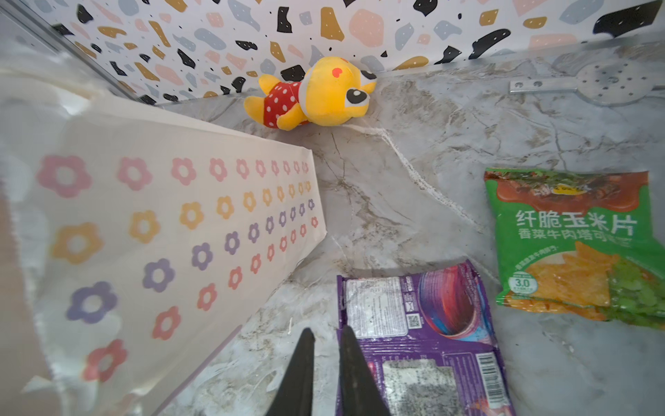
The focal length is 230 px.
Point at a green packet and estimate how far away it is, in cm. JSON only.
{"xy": [580, 252], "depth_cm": 20.3}
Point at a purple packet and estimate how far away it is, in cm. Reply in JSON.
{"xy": [419, 319], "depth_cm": 22.3}
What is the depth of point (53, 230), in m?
0.078
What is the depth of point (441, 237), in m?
0.273
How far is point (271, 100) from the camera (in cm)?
38.9
